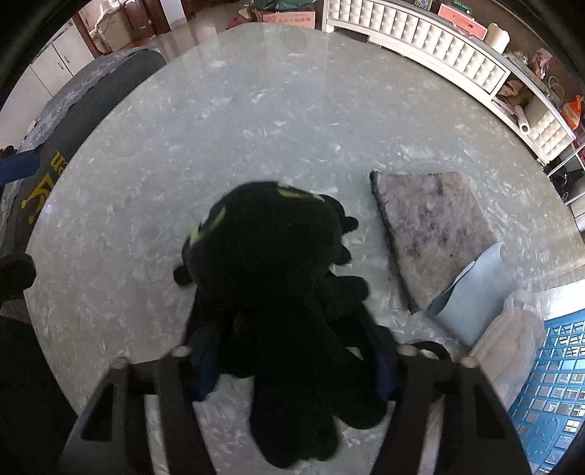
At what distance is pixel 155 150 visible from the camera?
0.20 metres

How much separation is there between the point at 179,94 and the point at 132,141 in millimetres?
96

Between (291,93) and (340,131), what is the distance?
3.40 inches

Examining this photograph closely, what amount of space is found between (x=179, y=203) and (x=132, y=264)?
72 millimetres

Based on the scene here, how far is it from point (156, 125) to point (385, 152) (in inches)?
10.83

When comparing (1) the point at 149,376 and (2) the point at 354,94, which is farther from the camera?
(2) the point at 354,94

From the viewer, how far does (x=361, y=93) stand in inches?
8.96

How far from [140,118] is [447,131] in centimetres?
42.3

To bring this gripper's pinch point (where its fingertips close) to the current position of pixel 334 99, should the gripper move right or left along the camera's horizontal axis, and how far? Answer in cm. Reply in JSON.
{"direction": "right", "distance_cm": 4.9}

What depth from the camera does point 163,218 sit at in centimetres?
17.8

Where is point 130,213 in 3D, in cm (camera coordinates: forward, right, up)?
(18.0, -16.4, 3.7)

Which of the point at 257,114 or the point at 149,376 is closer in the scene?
the point at 149,376

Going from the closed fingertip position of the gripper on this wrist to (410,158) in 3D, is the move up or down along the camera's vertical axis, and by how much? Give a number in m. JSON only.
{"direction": "up", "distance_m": 0.134}

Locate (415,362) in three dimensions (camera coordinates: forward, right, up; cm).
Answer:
(6.7, 4.6, -4.2)

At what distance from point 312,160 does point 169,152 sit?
0.15m

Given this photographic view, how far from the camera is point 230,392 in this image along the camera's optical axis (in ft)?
0.46

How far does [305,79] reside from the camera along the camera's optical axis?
234 mm

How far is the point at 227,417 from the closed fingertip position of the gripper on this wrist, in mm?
111

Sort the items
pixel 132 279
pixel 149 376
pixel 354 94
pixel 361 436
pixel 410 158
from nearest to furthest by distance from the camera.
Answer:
pixel 149 376 < pixel 361 436 < pixel 132 279 < pixel 410 158 < pixel 354 94

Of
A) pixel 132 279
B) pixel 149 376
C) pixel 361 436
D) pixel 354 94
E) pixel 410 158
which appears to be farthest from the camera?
pixel 354 94

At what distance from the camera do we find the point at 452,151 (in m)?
0.21

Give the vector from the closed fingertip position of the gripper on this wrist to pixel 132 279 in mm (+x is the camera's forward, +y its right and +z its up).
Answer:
(34, -146, 10)

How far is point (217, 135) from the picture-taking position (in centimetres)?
20.3

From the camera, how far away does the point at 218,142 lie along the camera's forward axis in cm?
20.0

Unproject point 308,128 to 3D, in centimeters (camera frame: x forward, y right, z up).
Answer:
(20.5, 1.5, 12.5)

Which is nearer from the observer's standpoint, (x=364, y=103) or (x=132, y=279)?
(x=132, y=279)

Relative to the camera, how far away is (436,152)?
20.4 centimetres
